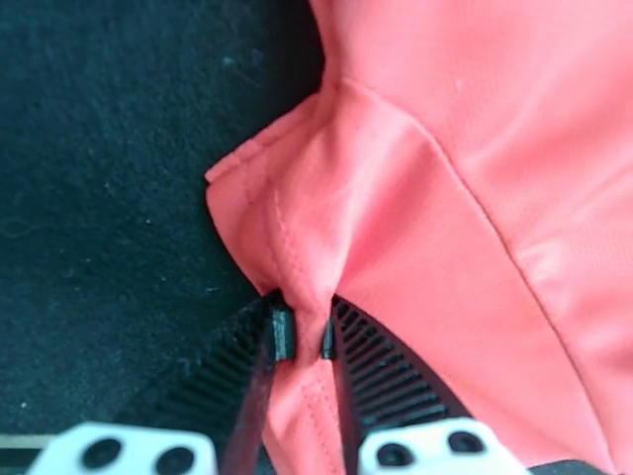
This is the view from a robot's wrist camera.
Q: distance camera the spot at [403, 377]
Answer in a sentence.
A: From the viewpoint of this photo, the spot at [403, 377] is 94 mm away.
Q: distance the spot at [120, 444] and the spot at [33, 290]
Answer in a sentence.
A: Measured point to point, the spot at [120, 444] and the spot at [33, 290] are 76 mm apart.
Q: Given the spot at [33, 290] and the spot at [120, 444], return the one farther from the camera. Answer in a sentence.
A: Of the spot at [33, 290] and the spot at [120, 444], the one sitting further away is the spot at [33, 290].
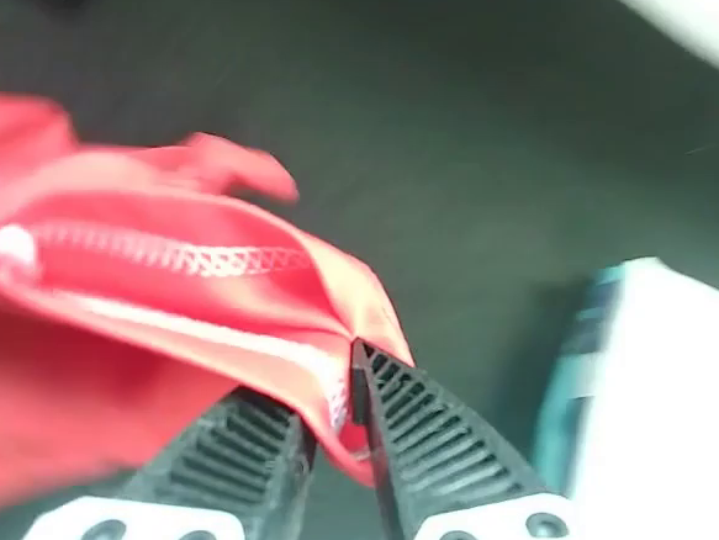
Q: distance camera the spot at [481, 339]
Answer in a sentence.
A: From the viewpoint of this photo, the spot at [481, 339] is 283 mm away.
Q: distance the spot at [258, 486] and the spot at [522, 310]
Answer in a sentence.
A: Measured point to point, the spot at [258, 486] and the spot at [522, 310] are 224 mm apart.
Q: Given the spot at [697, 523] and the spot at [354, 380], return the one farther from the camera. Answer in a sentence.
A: Of the spot at [697, 523] and the spot at [354, 380], the one sitting further away is the spot at [697, 523].
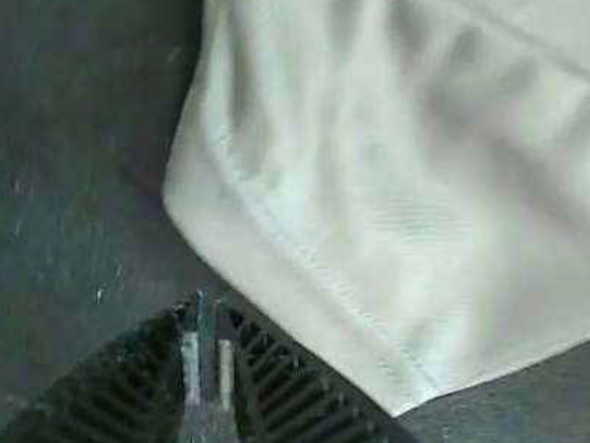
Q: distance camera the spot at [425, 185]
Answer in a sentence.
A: From the viewpoint of this photo, the spot at [425, 185] is 162 mm away.
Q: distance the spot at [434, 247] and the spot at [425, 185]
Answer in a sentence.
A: Measured point to point, the spot at [434, 247] and the spot at [425, 185] are 17 mm apart.
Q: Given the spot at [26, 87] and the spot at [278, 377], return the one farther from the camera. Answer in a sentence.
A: Of the spot at [26, 87] and the spot at [278, 377], the one sitting further away is the spot at [26, 87].
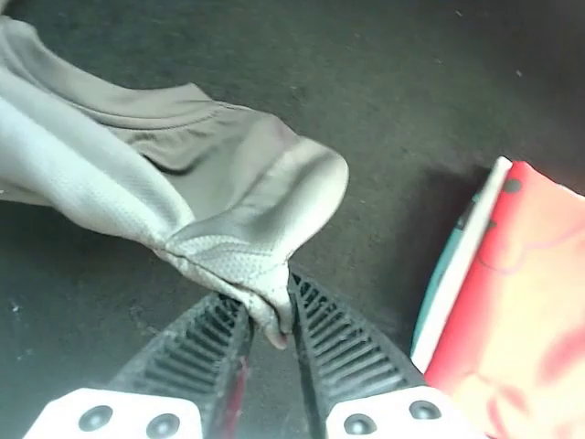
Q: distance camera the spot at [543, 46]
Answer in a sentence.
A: From the viewpoint of this photo, the spot at [543, 46] is 285 mm away.
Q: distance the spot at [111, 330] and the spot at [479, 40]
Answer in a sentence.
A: Measured point to point, the spot at [111, 330] and the spot at [479, 40] are 303 mm apart.
